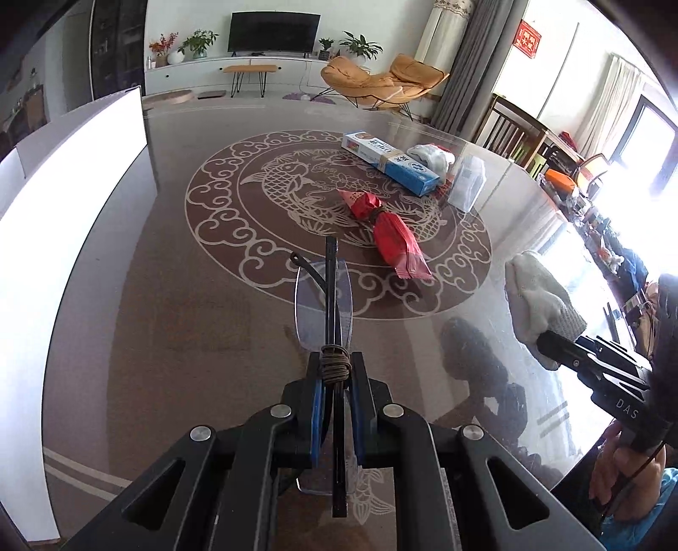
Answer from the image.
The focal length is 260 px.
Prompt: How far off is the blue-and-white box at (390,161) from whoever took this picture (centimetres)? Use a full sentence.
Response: As far as I can tell, the blue-and-white box at (390,161) is 29.0 centimetres from the camera.

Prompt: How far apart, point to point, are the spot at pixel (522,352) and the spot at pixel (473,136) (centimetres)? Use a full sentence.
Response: The spot at pixel (522,352) and the spot at pixel (473,136) sit about 260.2 centimetres from each other.

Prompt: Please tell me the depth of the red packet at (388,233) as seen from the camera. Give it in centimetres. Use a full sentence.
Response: From where the picture was taken, the red packet at (388,233) is about 20.7 centimetres away.

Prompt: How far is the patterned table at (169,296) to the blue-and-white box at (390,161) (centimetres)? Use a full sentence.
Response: The 3D distance between the patterned table at (169,296) and the blue-and-white box at (390,161) comes to 28.4 centimetres.

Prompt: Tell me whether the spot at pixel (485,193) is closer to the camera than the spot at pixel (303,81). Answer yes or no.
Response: Yes.

